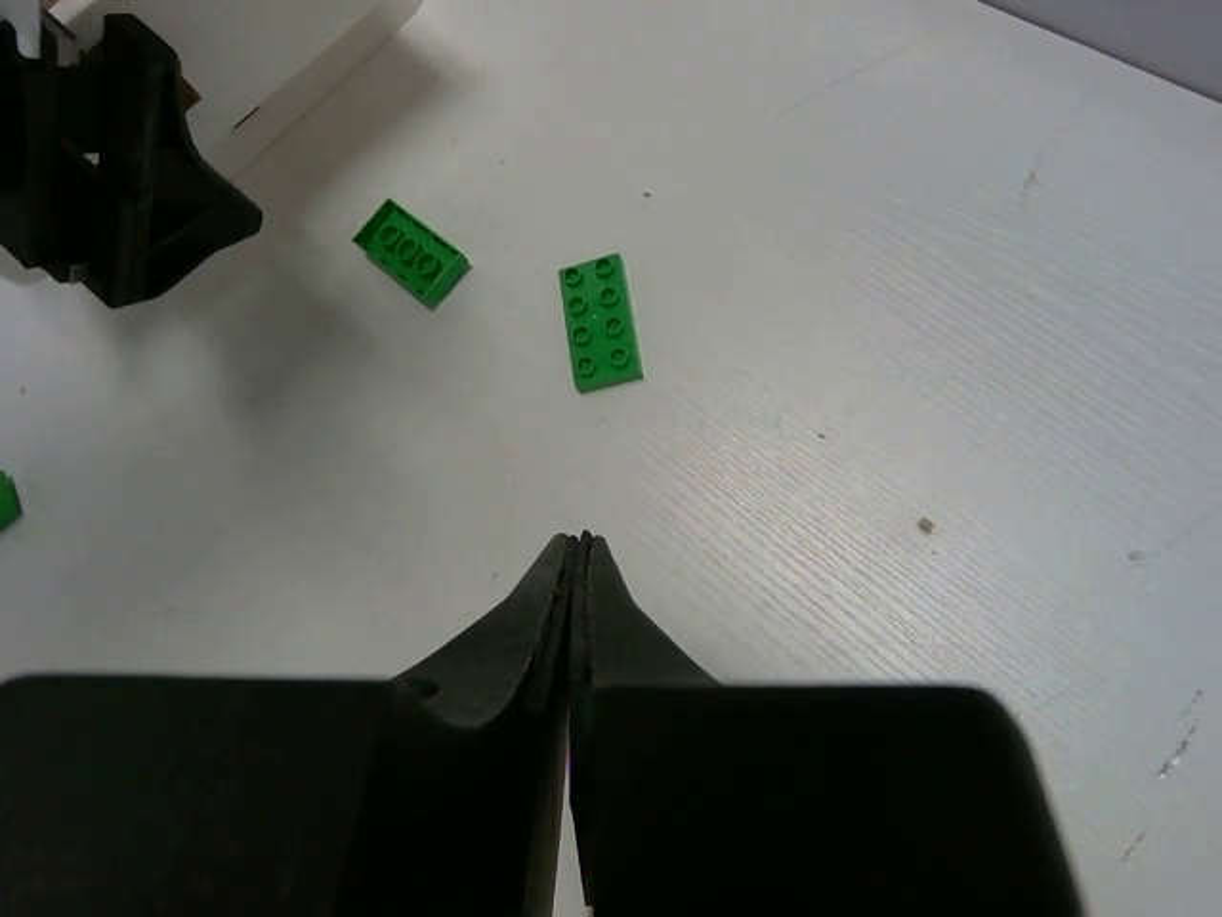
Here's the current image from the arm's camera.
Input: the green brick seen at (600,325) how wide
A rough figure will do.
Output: roughly 3cm
